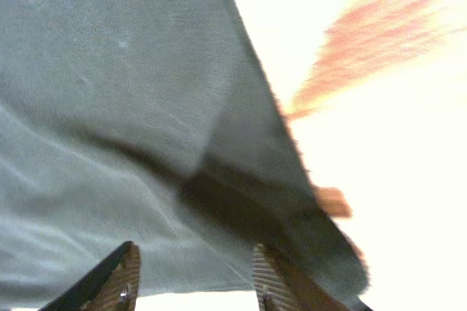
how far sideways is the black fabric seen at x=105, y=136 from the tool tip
left: 5.1cm

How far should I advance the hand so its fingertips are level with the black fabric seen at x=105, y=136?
7.3cm

